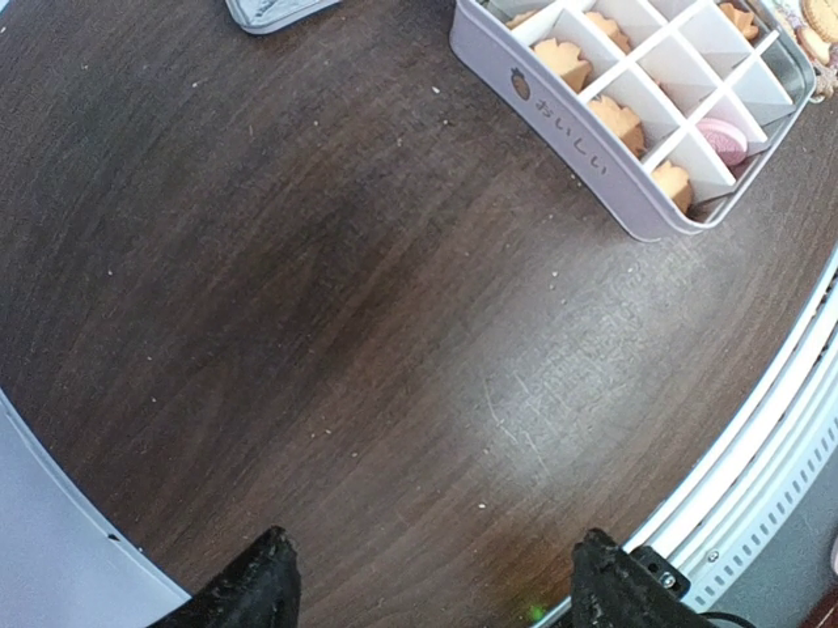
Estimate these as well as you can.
So in this frame, is the gripper off to the left or the right of the pink cookie @ column 726, row 138?
left
Judging by the photo, is the golden cookie @ column 559, row 58 left of the gripper fingertips or right of them?
right
Picture the gripper moving 10 centimeters forward the way it points: would its fingertips end up past the pink cookie @ column 726, row 138? (Y/N)
N
